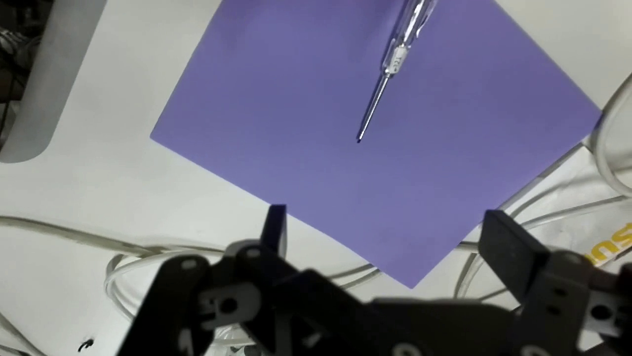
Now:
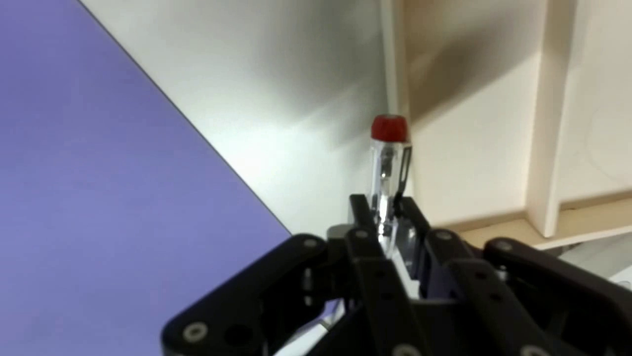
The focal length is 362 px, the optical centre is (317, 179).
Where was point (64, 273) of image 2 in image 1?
[384, 145]
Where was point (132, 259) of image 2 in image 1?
[431, 122]
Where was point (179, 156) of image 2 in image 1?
[472, 21]
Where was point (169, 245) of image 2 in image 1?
[459, 103]
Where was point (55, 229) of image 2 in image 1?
[380, 109]
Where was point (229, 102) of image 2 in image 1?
out of view
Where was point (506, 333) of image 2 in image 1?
on the gripper
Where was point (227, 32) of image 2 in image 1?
out of view
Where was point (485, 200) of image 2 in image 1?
out of view
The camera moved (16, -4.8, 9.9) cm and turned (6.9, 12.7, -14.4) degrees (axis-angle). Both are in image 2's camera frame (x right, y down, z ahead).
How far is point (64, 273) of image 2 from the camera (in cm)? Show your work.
In image 1: (384, 145)
Lens distortion: small
Corrected for the turn = (384, 145) rotated by (-6.9, -12.7, 14.4) degrees = (304, 196)
Shift in x = 304 - 64 = 240 px
Pixels from centre = 304 - 317 = -13 px
Depth = (focal length * move right - pixels from centre * move ahead) / shift = (362 * 16 - (-13) * 9.9) / 240 = (5792 - (-128.7)) / 240 = 5920.7 / 240 = 24.7 cm
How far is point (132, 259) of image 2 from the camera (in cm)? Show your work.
In image 1: (431, 122)
Lens distortion: small
Corrected for the turn = (431, 122) rotated by (-6.9, -12.7, 14.4) degrees = (352, 186)
Shift in x = 352 - 132 = 220 px
Pixels from centre = 352 - 317 = 35 px
Depth = (focal length * move right - pixels from centre * move ahead) / shift = (362 * 16 - 35 * 9.9) / 220 = (5792 - 346.5) / 220 = 5445.5 / 220 = 24.8 cm
